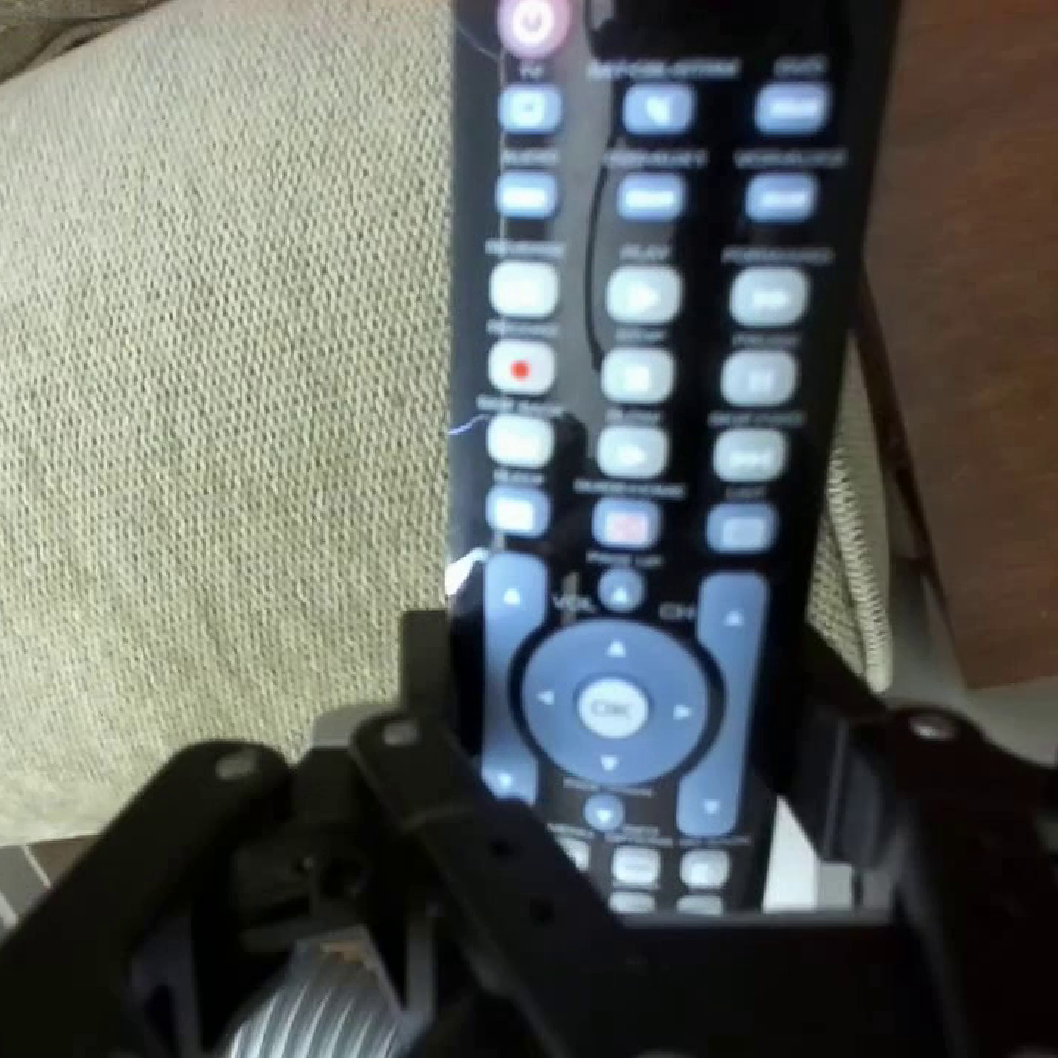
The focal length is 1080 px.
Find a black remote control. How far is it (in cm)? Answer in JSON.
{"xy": [667, 119], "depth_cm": 11.9}
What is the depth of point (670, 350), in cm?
12.9
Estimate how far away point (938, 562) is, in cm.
41.3
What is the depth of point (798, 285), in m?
0.12
